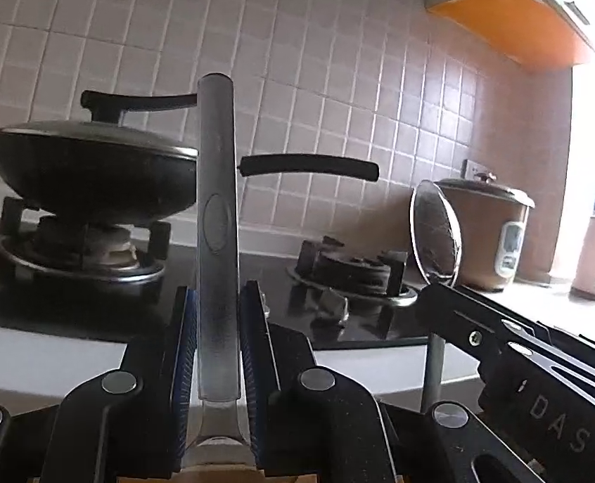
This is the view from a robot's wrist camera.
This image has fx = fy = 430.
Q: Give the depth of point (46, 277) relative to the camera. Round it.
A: 39 centimetres
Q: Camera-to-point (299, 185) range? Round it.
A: 93 centimetres
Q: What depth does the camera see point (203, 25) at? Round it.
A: 76 centimetres
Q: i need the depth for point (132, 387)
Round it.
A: 8 centimetres
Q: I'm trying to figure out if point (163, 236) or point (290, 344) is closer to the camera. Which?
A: point (290, 344)
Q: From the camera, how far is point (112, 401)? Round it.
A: 7 centimetres
